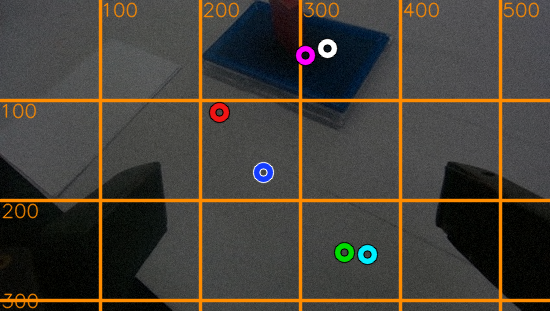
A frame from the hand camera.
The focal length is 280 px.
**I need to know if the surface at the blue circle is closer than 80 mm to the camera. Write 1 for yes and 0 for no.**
0

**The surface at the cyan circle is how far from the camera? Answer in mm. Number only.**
162

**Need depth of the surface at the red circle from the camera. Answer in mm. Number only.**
229

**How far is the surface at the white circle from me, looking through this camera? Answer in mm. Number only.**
226

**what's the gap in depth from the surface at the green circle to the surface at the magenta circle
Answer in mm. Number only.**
61

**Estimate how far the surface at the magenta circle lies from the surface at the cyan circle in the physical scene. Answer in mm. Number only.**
154

